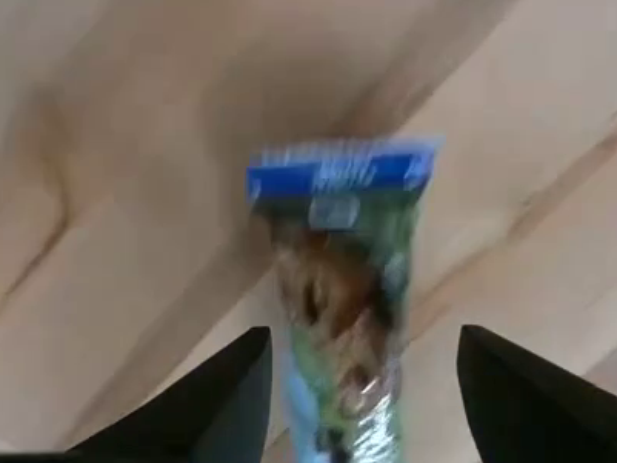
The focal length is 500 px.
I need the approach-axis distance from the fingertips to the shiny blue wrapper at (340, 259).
About 14 millimetres.

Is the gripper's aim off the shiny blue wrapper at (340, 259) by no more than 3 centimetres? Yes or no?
Yes

